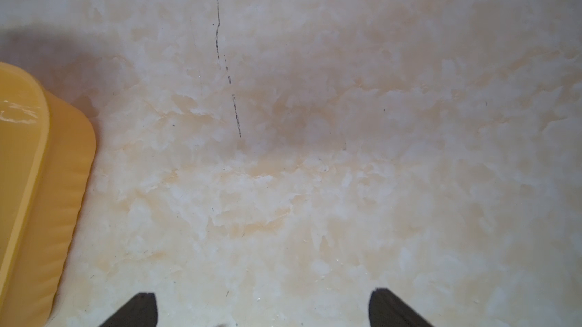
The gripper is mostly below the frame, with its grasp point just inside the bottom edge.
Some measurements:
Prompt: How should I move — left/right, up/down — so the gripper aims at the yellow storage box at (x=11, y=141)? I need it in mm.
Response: Left 277 mm, then up 8 mm

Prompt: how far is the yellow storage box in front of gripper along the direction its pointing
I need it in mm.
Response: 180 mm

